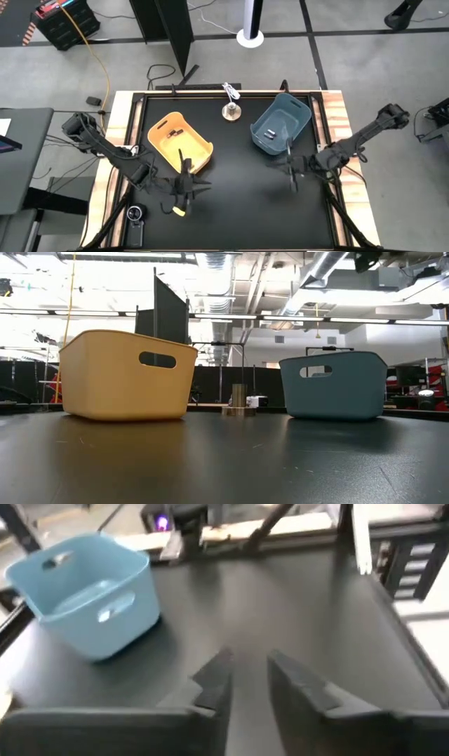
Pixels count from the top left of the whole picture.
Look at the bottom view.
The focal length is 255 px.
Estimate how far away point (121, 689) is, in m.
0.40
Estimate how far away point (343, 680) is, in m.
0.36
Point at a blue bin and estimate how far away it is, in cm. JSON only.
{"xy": [84, 592], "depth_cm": 61.8}
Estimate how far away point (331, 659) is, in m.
0.39
